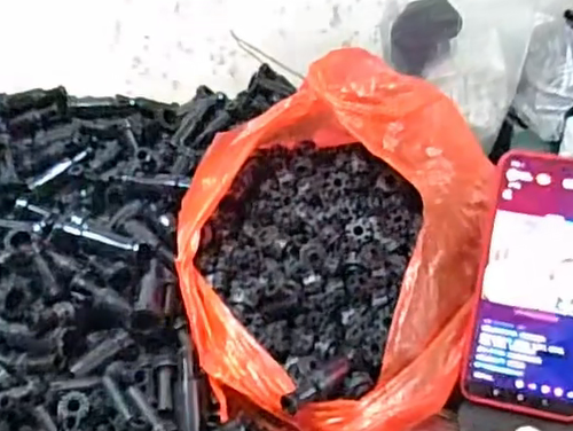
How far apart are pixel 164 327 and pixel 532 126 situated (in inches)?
16.78

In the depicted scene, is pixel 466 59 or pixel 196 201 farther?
pixel 466 59

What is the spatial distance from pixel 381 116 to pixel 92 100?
0.35 m

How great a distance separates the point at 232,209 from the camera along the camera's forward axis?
0.53 m

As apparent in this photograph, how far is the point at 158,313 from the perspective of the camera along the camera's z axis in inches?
18.13

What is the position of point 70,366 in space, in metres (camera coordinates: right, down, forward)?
(-0.147, 0.102, 0.472)

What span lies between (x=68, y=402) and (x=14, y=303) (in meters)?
0.09

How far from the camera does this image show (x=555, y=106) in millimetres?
669

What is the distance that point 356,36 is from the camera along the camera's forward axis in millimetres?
742

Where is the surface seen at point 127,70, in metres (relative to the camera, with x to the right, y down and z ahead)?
(-0.165, -0.151, 0.713)

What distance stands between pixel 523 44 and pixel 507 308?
316 millimetres

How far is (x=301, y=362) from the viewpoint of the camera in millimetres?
460

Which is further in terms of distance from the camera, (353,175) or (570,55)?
(570,55)

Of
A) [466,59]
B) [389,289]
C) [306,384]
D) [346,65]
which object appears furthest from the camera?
[466,59]

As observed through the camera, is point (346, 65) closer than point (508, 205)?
No

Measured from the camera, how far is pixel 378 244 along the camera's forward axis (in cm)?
51.0

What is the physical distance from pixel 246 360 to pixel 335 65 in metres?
0.23

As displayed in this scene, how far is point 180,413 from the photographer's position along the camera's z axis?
1.446ft

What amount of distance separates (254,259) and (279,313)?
0.161 ft

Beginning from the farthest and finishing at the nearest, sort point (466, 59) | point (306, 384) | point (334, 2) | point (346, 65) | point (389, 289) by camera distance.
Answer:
point (334, 2)
point (466, 59)
point (346, 65)
point (389, 289)
point (306, 384)

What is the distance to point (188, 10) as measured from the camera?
682 millimetres

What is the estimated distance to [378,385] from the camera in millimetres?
432

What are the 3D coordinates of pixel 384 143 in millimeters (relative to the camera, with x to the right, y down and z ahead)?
(69, -50, 481)
